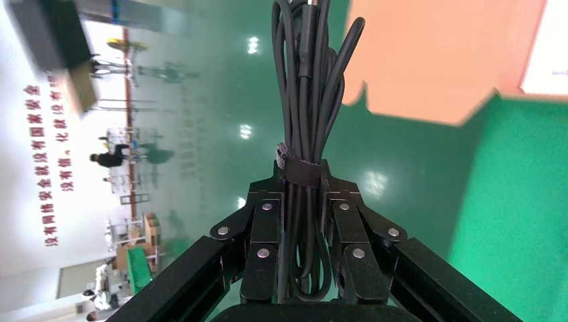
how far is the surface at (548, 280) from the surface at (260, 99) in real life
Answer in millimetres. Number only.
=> 654
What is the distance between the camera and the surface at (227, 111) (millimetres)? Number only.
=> 961
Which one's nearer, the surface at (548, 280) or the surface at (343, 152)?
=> surface at (548, 280)
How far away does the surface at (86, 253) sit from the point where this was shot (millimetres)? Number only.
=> 5402
